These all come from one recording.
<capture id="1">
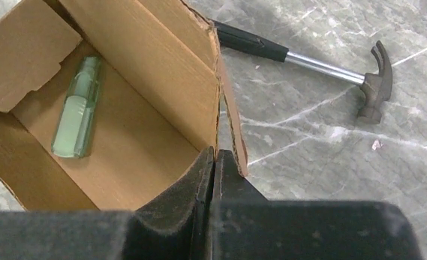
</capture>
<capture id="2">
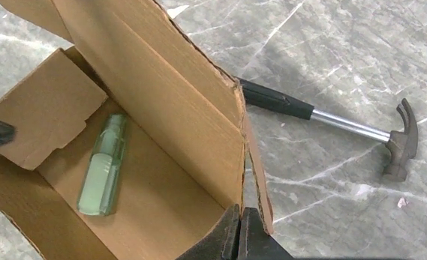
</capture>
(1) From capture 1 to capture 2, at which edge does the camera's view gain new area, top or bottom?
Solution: top
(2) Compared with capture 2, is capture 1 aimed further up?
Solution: no
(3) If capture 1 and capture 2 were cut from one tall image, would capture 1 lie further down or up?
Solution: down
